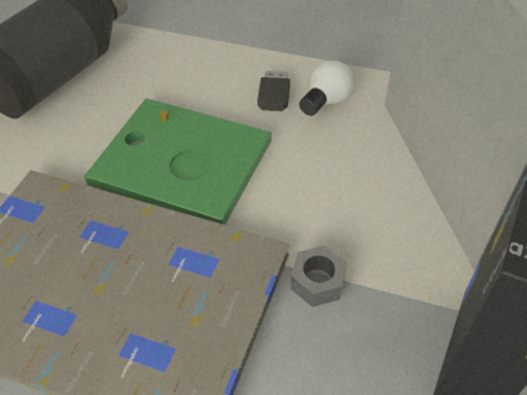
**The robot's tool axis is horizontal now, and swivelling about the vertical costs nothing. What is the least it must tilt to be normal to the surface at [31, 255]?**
90 degrees

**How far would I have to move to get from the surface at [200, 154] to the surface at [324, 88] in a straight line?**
112 millimeters

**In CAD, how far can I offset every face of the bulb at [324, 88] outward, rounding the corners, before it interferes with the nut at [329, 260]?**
127 millimeters

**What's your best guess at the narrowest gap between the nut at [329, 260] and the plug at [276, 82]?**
147 millimeters

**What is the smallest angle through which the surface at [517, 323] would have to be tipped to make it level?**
90 degrees

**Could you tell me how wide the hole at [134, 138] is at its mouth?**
16 millimeters

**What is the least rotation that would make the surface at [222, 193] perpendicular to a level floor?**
90 degrees

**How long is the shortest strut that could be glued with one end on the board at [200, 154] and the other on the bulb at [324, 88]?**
33 millimeters

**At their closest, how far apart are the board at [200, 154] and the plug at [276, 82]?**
29 millimeters

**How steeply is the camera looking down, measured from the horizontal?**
51 degrees

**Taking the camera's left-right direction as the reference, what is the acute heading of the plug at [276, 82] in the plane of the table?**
84 degrees

